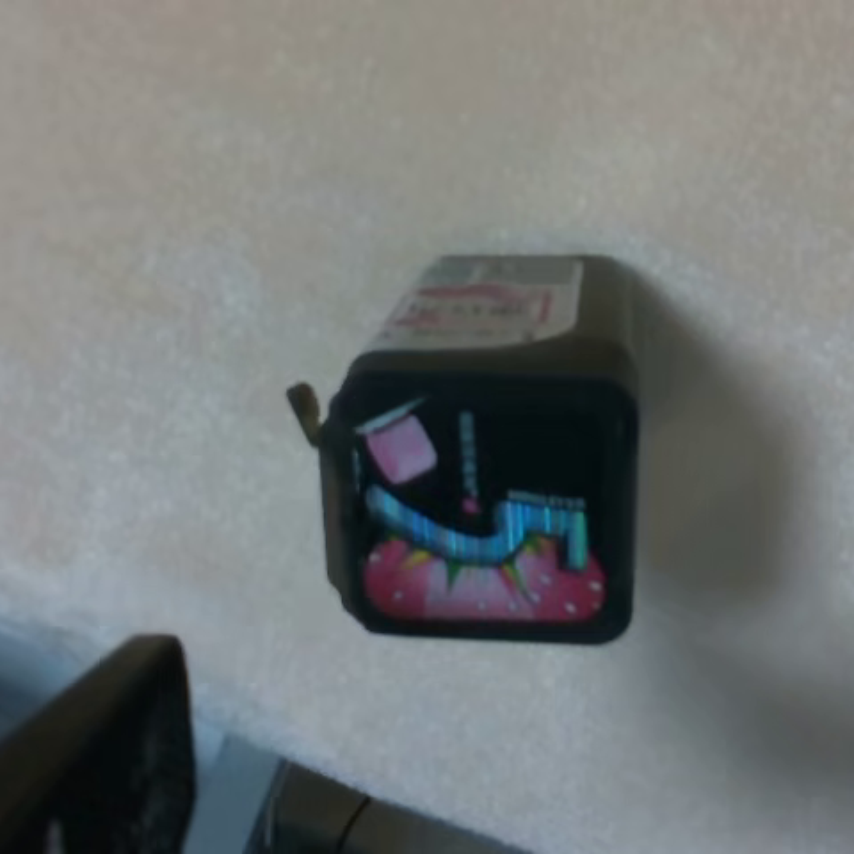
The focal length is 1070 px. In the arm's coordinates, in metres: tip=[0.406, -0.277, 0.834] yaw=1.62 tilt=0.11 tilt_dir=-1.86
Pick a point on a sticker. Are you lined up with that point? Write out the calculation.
Sticker: at (472, 303)
Spot straight below the gripper: (551, 577)
Offset right in the picture ≈ -0.016 m
Offset up in the picture ≈ 0.031 m
Picture right, in the arm's axes = (cos(yaw), sin(yaw)) = (cos(1.62), sin(1.62)) = (-0.049, 0.999)
Picture up, in the arm's axes = (-sin(yaw), cos(yaw)) = (-0.999, -0.049)
Move = offset right × picture right + offset up × picture up = -0.016 × (-0.049, 0.999) + 0.031 × (-0.999, -0.049) = (-0.030, -0.018) m
New position = tip + move = (0.406, -0.277) + (-0.030, -0.018) = (0.376, -0.295) m
Length of the move = √((-0.030)² + (-0.018)²) = 0.035 m
Lined up (within 0.02 m)? 0.035 ≥ 0.02, so no
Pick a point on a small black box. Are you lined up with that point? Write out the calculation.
Small black box: at (479, 518)
Spot straight below the gripper: (551, 577)
Offset right in the picture ≈ -0.010 m
Offset up in the picture ≈ 0.008 m
Picture right, in the arm's axes = (cos(yaw), sin(yaw)) = (cos(1.62), sin(1.62)) = (-0.049, 0.999)
Picture up, in the arm's axes = (-sin(yaw), cos(yaw)) = (-0.999, -0.049)
Move = offset right × picture right + offset up × picture up = -0.010 × (-0.049, 0.999) + 0.008 × (-0.999, -0.049) = (-0.008, -0.010) m
New position = tip + move = (0.406, -0.277) + (-0.008, -0.010) = (0.398, -0.287) m
Length of the move = √((-0.008)² + (-0.010)²) = 0.013 m
Lined up (within 0.02 m)? 0.013 < 0.02, so yes
